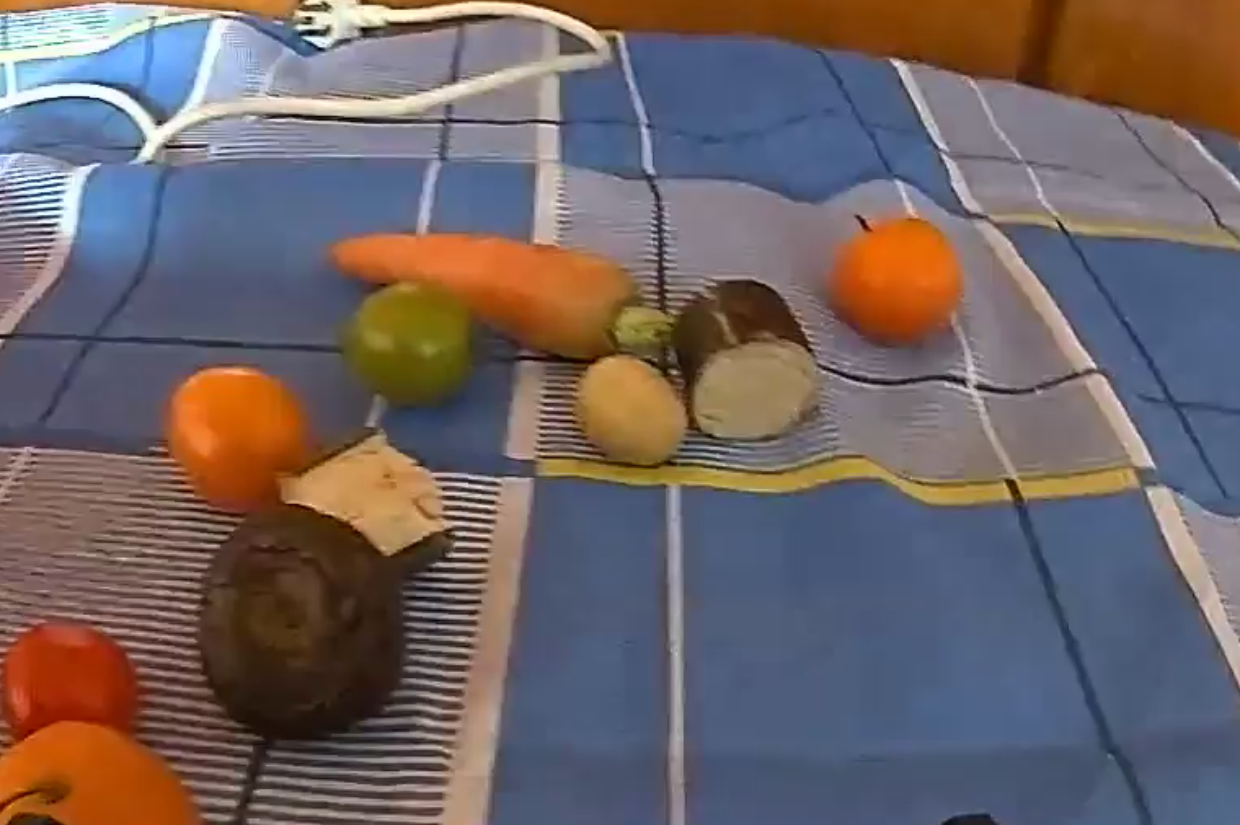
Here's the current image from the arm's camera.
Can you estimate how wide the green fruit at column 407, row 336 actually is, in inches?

Approximately 1.3 inches.

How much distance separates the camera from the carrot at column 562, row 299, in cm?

Approximately 26.8 centimetres.

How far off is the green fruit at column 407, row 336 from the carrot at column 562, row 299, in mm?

Approximately 44 millimetres.

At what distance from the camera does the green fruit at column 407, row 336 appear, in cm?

Approximately 25.6 centimetres.

